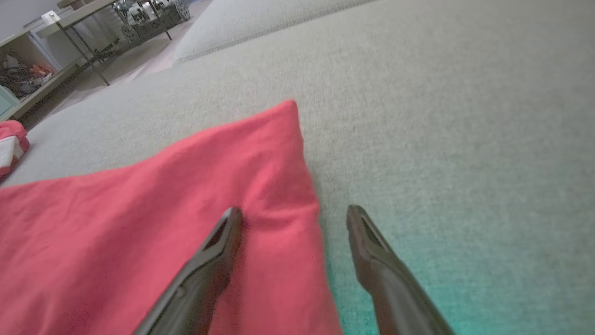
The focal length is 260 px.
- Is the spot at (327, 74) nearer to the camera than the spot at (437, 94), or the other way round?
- the spot at (437, 94)
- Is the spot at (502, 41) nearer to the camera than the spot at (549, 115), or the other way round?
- the spot at (549, 115)
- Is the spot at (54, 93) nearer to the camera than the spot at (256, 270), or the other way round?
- the spot at (256, 270)
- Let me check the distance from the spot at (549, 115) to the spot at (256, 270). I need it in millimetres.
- 158 millimeters
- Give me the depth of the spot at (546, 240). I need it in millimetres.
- 100 millimeters
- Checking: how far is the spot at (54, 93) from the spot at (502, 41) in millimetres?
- 3152 millimeters
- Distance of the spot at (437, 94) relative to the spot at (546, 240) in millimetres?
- 94 millimeters
